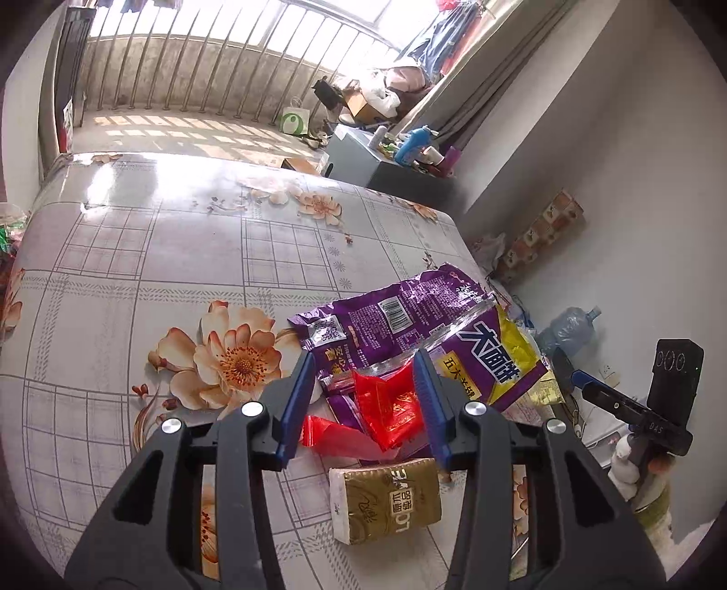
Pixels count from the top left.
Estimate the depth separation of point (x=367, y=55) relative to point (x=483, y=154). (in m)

0.37 meters

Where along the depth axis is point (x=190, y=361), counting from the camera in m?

0.17 meters

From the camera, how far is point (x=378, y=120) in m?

1.43 meters

